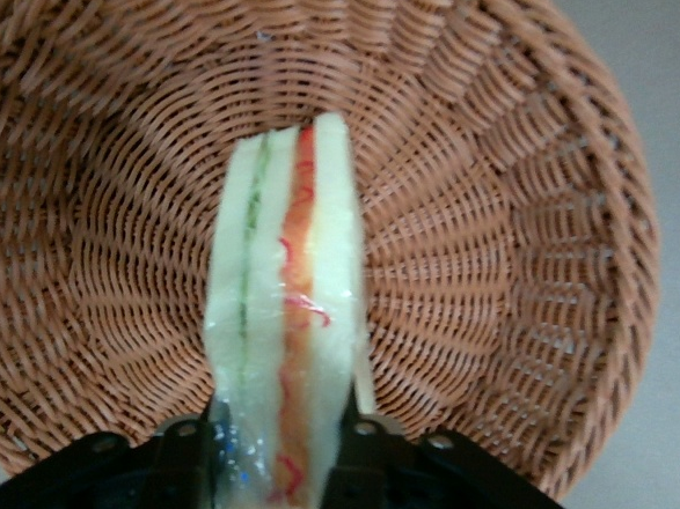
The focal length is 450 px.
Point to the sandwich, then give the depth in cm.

[291, 288], 13.8cm

